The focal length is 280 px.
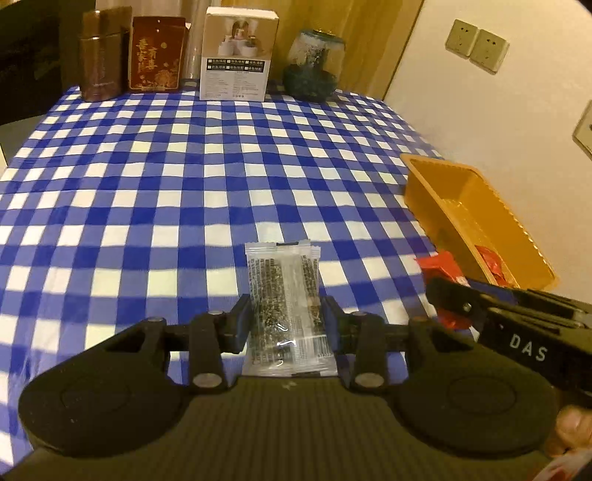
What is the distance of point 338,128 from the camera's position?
0.508 metres

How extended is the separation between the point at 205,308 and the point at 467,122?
2.009ft

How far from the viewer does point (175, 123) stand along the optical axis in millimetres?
390

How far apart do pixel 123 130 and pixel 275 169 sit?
0.253 meters

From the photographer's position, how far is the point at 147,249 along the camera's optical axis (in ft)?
0.784

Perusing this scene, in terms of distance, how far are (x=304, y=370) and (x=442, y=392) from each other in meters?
0.091

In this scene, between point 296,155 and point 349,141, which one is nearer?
point 296,155

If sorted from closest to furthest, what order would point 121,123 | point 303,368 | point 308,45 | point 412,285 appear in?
point 303,368, point 412,285, point 121,123, point 308,45

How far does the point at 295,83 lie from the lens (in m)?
0.528

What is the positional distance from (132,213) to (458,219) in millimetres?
475

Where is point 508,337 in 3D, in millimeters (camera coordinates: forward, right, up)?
(98, 102, -47)

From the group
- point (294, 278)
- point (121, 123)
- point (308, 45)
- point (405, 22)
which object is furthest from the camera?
point (405, 22)

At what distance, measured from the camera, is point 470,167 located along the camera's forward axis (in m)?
0.422

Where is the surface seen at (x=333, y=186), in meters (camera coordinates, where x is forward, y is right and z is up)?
(0.373, 0.051, 0.074)

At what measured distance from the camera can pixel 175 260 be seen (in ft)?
0.789

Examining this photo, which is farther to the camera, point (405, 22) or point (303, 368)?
point (405, 22)

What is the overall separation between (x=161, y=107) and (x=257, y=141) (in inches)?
8.14

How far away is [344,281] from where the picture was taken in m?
0.273

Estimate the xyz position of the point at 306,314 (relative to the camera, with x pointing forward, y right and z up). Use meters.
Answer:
(0.143, 0.006, -0.039)

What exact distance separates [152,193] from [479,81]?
64.7 cm

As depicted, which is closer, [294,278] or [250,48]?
[294,278]

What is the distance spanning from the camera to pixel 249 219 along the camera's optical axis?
0.298 m

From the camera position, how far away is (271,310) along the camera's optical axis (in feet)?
0.471
